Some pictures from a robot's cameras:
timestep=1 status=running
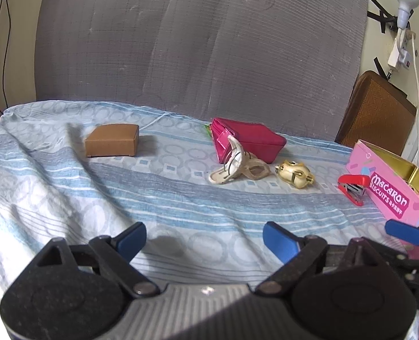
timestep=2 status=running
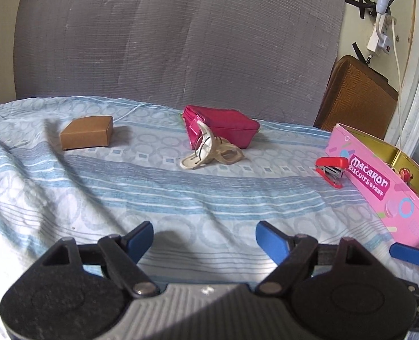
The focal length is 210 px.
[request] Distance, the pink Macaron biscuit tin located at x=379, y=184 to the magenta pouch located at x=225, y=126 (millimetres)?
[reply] Roughly 261 millimetres.
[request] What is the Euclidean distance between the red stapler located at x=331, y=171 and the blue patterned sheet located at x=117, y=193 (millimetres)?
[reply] Roughly 306 millimetres.
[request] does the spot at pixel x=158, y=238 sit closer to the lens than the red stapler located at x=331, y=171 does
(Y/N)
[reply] Y.
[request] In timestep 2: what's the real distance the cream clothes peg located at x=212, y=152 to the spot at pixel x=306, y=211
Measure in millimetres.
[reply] Roughly 132 millimetres.
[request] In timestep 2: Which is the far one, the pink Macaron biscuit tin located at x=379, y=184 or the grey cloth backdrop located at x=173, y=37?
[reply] The grey cloth backdrop.
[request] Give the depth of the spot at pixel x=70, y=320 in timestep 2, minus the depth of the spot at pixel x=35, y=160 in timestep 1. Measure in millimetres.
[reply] -157 millimetres.
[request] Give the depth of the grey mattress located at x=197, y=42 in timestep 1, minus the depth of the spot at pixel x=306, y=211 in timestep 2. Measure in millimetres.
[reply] 138 millimetres.
